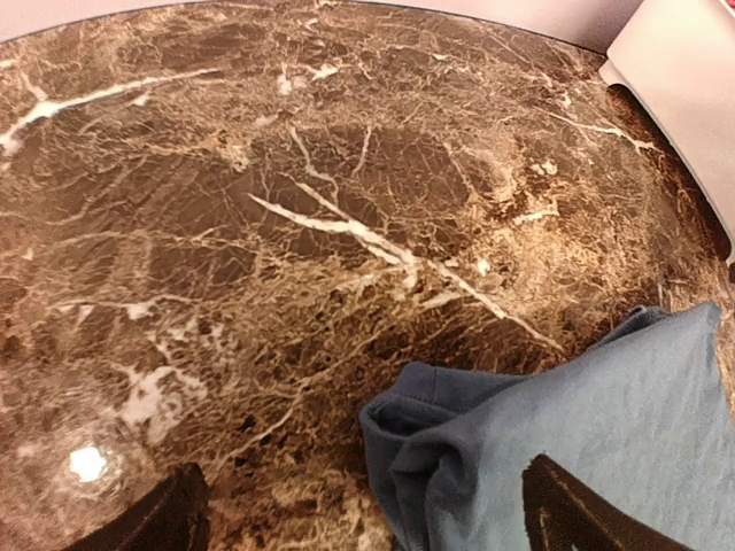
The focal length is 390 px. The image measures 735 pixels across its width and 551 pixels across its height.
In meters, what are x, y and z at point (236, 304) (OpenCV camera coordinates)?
(-0.047, 0.011, 0.147)

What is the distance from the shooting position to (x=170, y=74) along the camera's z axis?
7.02 inches

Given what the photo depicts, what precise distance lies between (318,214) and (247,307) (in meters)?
0.052

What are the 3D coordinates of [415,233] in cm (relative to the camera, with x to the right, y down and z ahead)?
(2.7, -2.0, 18.3)

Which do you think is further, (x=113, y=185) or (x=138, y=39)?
(x=138, y=39)

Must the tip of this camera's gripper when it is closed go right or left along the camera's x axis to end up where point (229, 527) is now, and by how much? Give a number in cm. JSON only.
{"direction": "left", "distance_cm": 4.8}

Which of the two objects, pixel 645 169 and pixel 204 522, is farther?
pixel 645 169

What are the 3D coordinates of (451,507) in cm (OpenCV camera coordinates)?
(3.2, 7.9, 11.6)

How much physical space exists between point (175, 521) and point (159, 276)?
95 mm

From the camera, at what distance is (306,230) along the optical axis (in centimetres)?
16.7

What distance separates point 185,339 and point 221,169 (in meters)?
0.078

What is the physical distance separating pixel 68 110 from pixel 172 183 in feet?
0.269

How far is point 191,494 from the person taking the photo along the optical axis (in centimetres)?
8.7

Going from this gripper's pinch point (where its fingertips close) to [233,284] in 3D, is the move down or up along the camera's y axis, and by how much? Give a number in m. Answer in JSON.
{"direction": "up", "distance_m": 0.051}

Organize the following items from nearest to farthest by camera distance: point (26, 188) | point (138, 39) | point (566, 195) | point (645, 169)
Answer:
1. point (26, 188)
2. point (138, 39)
3. point (566, 195)
4. point (645, 169)

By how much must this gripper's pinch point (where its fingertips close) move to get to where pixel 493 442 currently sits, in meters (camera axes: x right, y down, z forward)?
(0.044, 0.003, 0.029)

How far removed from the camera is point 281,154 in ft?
0.584

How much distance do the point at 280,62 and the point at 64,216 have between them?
14.4 cm

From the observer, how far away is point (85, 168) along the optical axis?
0.480ft

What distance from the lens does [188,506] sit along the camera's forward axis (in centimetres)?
8.4

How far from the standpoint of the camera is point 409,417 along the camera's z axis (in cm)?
14.4

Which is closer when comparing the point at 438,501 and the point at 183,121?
the point at 438,501

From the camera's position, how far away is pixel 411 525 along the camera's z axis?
125mm

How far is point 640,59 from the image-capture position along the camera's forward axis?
290mm

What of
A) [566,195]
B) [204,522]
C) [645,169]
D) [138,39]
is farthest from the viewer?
[645,169]

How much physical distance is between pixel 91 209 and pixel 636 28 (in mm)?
477

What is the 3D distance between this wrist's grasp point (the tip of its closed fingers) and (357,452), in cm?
4.8
